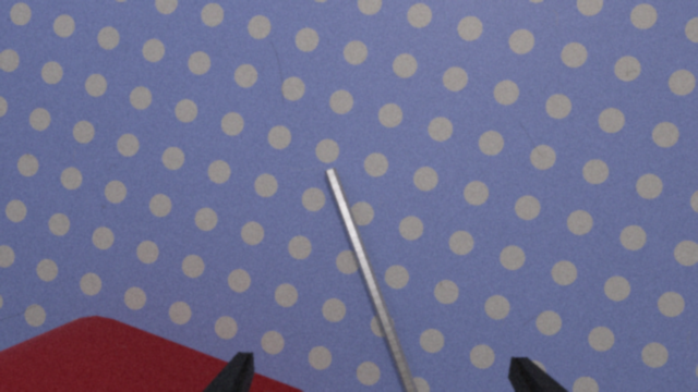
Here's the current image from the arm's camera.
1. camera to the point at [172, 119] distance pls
Approx. 151 mm
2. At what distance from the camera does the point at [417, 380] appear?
Approx. 146 mm
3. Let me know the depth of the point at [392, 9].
Approx. 145 mm
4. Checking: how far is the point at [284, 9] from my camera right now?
Approx. 148 mm
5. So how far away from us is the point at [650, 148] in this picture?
Approx. 139 mm
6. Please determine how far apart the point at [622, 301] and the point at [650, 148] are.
Approx. 51 mm
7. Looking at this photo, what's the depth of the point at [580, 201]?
Approx. 141 mm
